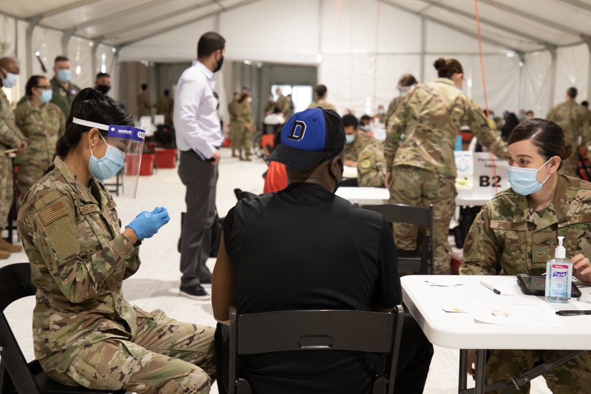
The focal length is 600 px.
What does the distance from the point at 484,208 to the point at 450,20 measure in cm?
1495

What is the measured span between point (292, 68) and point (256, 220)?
2192cm

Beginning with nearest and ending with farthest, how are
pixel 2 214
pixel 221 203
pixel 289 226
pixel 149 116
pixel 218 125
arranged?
pixel 289 226 → pixel 218 125 → pixel 2 214 → pixel 221 203 → pixel 149 116

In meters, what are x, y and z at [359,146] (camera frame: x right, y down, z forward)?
(0.68, -0.54, 6.36)

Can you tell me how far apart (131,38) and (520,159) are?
15.2 meters

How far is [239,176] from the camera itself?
37.3 feet

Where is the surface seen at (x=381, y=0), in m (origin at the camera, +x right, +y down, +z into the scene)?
(2.42, -5.53, 16.97)

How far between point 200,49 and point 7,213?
8.43 ft

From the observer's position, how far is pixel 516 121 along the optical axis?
30.6 feet

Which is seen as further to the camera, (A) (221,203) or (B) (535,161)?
(A) (221,203)

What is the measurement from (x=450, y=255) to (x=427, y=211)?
3.59 feet

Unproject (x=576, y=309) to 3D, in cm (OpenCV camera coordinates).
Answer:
(87, 35, 187)

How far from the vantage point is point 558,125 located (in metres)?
2.31

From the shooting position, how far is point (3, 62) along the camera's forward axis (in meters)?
5.76

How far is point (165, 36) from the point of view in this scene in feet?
54.0

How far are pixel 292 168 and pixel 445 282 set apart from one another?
0.84 meters

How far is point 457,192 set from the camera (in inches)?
174

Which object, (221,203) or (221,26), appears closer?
(221,203)

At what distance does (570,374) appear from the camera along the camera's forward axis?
7.01 ft

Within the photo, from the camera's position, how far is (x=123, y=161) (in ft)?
6.89

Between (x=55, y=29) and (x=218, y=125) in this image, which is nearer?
(x=218, y=125)

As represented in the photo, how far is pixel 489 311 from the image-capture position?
182 cm

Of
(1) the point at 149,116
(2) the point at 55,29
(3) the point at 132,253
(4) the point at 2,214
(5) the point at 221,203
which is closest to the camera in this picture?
(3) the point at 132,253
